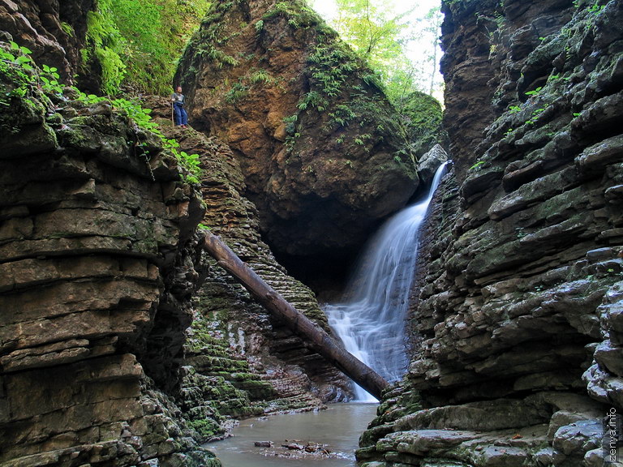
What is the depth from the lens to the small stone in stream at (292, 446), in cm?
705.5
